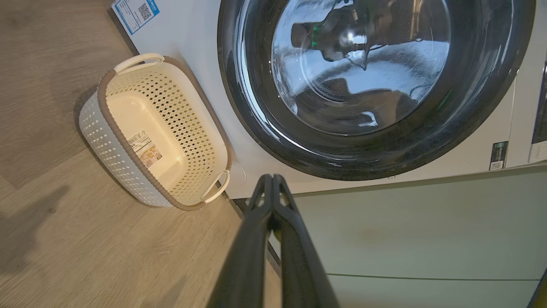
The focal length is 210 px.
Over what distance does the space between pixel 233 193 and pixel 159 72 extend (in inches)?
16.05

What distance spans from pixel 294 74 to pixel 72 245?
0.51 meters

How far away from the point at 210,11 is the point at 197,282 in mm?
655

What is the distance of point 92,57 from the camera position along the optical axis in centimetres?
44.2

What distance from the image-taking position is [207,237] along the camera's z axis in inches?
24.31

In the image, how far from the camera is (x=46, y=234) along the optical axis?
1.054 ft

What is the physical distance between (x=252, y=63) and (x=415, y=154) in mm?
362

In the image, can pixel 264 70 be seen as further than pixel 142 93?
No

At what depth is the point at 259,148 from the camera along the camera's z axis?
0.54 metres

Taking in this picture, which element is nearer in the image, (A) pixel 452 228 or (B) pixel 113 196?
(B) pixel 113 196

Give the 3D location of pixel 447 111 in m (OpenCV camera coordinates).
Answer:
(0.297, -0.065, 0.347)

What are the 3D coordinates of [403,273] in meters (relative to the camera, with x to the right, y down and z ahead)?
(0.410, 0.391, 0.640)

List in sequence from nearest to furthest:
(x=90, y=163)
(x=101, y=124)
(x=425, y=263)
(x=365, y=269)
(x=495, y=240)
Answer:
(x=101, y=124)
(x=90, y=163)
(x=495, y=240)
(x=425, y=263)
(x=365, y=269)

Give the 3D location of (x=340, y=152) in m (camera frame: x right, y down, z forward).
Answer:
(0.145, 0.007, 0.446)

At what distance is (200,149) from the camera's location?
22.41 inches

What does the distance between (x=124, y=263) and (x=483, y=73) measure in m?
0.72

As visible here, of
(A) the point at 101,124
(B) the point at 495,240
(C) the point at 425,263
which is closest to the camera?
(A) the point at 101,124

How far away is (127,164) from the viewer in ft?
1.19

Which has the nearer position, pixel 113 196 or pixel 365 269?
pixel 113 196

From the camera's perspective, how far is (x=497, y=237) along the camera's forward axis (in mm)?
459

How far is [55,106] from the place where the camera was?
1.204ft

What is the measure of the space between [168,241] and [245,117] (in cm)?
35.9

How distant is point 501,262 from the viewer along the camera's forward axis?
1.615 ft
